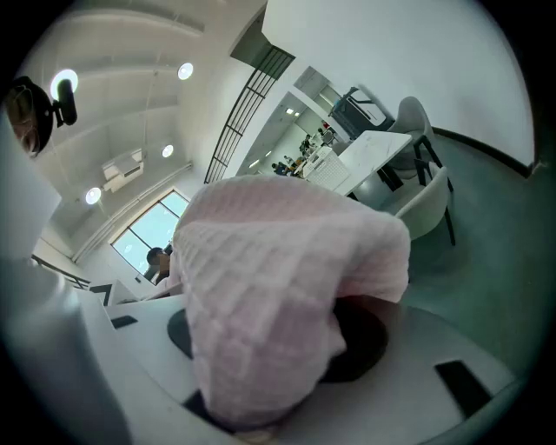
Work out how far point <185, 199> is from the camera's viewpoint. (Unit: metres) Answer: 5.4 metres
How big is the depth gap between point <237, 103> and point <360, 141> (metres)? Answer: 2.6 metres
Depth reading at point <229, 107> (metres)? Answer: 3.6 metres
Based on this photo, what's the distance between point <237, 103> and point <360, 141> (metres)? Answer: 4.7 metres
From the camera, how far is point <187, 182> (metres)? Answer: 5.5 metres
How far does the camera sit from point <369, 156> (metres)? Answer: 0.7 metres
From the camera, how far is point <371, 164> (metres)? Answer: 0.7 metres
